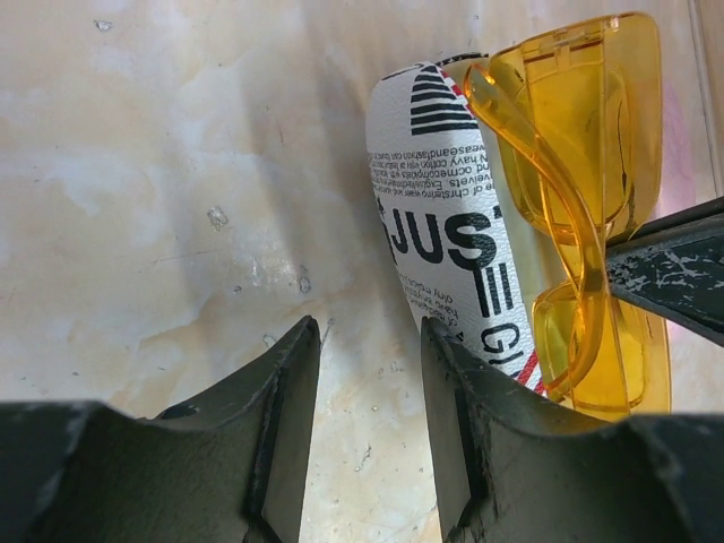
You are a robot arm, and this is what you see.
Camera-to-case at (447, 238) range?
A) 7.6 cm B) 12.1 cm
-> B
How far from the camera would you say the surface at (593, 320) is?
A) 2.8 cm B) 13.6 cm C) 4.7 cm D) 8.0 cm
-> B
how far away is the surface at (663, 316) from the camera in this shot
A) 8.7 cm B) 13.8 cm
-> B
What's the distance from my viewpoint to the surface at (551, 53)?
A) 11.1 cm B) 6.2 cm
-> A
